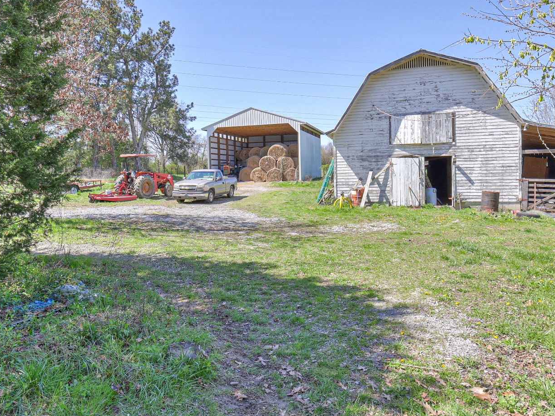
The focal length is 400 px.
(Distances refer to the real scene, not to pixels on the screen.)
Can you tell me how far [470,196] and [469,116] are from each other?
319 cm

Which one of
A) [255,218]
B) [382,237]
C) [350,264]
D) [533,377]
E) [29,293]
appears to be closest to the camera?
[533,377]

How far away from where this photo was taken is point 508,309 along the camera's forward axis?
5.70m

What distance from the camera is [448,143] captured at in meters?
16.5

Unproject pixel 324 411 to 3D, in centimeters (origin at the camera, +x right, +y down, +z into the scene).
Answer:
(37, 163, 339)

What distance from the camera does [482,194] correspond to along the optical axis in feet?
51.3

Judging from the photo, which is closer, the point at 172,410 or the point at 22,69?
the point at 172,410

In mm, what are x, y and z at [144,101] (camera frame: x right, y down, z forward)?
(-12661, -10152, 36600)

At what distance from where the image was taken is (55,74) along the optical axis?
5.00 m

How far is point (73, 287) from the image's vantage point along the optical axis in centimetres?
539

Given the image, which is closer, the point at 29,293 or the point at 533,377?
the point at 533,377

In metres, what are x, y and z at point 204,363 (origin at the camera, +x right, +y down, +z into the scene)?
(-0.71, 1.48, 3.91)

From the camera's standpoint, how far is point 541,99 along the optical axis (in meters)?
3.85

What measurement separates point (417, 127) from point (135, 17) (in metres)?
28.6

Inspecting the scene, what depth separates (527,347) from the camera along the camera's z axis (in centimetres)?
458

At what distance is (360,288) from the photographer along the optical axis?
665 cm

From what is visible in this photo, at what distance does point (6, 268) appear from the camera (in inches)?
194

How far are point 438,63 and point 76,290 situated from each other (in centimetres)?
1591

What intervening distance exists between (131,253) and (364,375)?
20.2 feet

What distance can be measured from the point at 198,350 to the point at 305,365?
1098 millimetres

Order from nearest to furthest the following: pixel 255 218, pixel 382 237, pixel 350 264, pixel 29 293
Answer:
pixel 29 293
pixel 350 264
pixel 382 237
pixel 255 218

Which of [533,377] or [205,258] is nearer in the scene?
[533,377]

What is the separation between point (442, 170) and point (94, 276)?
18448mm
